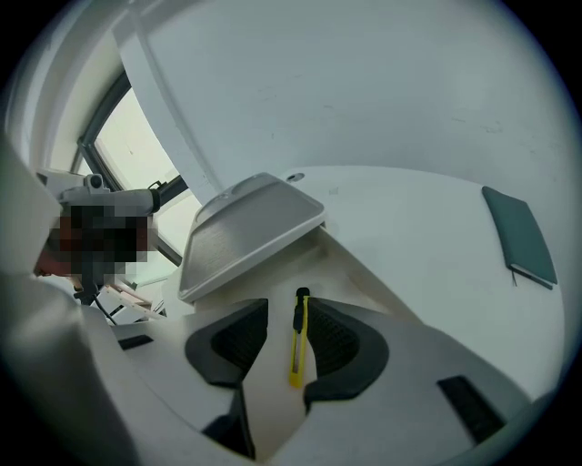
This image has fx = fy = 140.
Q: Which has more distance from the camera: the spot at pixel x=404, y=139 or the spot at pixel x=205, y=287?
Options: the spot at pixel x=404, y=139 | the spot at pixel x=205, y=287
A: the spot at pixel x=404, y=139
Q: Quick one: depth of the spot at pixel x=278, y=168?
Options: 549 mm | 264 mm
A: 549 mm
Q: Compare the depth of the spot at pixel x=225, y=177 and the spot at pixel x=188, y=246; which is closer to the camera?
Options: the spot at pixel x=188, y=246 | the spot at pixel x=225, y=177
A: the spot at pixel x=188, y=246
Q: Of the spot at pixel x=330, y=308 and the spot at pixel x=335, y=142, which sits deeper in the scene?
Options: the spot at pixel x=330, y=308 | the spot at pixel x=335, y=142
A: the spot at pixel x=335, y=142
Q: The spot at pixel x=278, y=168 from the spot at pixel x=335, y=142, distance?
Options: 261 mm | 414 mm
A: 261 mm
